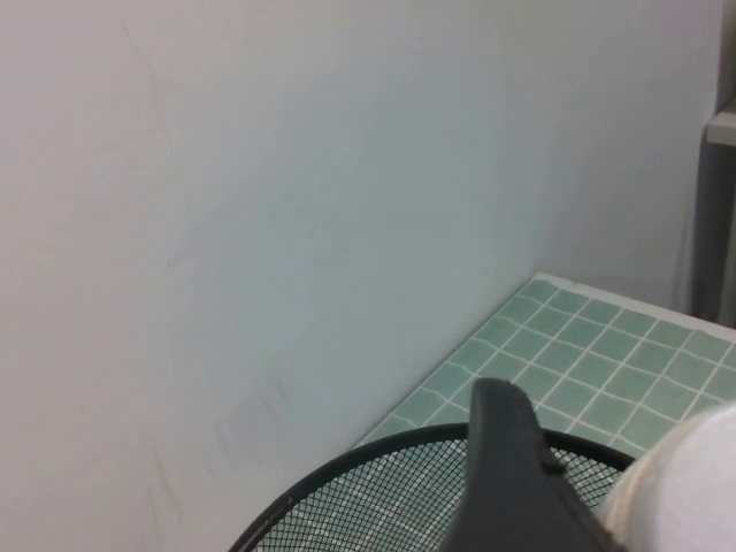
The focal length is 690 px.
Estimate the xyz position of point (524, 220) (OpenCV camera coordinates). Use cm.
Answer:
(18.8, -7.6, 81.1)

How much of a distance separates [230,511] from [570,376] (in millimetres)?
375

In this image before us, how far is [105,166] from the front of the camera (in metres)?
0.424

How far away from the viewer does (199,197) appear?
47.9 centimetres

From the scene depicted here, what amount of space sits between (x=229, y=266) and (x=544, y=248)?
1.573 feet

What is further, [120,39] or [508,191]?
[508,191]

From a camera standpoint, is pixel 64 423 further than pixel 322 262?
No

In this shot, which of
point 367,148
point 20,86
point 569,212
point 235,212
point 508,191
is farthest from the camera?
point 569,212

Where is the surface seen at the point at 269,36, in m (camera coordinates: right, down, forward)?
(-0.065, -0.172, 0.482)

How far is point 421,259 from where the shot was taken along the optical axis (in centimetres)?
68.6

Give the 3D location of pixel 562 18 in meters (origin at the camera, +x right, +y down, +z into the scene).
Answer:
(0.210, -0.282, 0.740)

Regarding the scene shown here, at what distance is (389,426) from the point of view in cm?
72.8

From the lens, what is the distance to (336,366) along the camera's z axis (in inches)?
25.26

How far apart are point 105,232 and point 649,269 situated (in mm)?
927

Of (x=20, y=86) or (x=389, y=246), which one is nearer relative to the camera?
(x=20, y=86)

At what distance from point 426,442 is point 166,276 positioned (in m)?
0.226

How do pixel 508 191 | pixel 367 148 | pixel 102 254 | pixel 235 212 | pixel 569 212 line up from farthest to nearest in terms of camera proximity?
pixel 569 212 > pixel 508 191 > pixel 367 148 > pixel 235 212 > pixel 102 254

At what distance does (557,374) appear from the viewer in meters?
0.744

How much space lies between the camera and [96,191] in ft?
1.395

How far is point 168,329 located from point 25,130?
0.166m

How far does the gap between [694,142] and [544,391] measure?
0.595 meters

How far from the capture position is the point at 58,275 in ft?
1.392

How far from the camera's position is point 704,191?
1.168 metres
